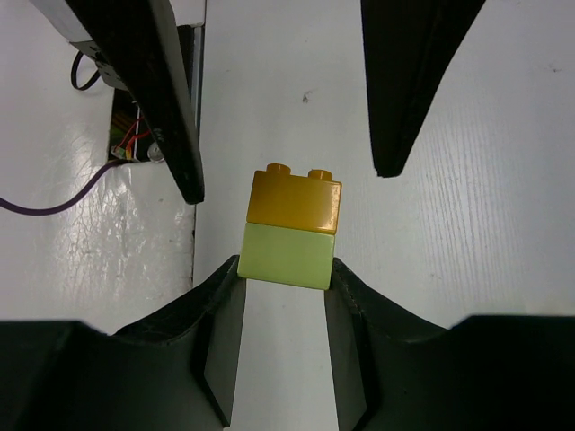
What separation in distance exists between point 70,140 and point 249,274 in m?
0.486

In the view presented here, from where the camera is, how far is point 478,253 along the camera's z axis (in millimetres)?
350

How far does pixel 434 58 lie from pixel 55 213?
511 mm

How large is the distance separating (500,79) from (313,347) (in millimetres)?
356

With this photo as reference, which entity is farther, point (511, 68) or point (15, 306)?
point (15, 306)

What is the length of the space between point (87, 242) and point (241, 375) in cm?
25.5

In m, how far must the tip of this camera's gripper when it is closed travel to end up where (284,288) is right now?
0.240

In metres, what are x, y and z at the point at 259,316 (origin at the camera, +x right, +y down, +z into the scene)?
(-0.027, 0.110, 0.380)

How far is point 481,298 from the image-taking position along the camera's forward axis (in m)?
0.340

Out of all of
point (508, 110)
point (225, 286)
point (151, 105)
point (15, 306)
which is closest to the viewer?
point (151, 105)

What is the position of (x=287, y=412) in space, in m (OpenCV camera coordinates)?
(0.003, 0.199, 0.352)

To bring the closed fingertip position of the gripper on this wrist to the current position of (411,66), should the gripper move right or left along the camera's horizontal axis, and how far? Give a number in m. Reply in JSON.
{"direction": "right", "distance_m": 0.034}

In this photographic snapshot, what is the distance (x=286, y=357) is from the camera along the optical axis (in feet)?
1.197

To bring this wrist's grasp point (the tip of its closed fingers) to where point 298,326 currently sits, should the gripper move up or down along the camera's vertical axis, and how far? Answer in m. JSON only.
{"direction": "down", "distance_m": 0.097}

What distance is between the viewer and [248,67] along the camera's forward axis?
0.459 meters

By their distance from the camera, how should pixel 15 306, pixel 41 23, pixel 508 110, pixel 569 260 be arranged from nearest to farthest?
pixel 569 260 < pixel 508 110 < pixel 15 306 < pixel 41 23

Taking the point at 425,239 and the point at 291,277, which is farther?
the point at 425,239

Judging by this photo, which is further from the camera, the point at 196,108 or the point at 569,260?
the point at 196,108

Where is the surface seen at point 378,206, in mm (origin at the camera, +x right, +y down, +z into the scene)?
(102, -8, 382)

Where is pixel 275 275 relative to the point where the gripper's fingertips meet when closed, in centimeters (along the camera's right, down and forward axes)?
(-0.3, 0.0, -3.0)

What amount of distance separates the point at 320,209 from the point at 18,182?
1.766 ft

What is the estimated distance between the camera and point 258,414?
0.357 metres

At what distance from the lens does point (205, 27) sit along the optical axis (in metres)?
0.490

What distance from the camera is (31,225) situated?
470 mm

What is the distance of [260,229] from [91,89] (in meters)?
0.505

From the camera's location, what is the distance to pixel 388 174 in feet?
0.411

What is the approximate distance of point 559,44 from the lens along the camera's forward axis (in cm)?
38.3
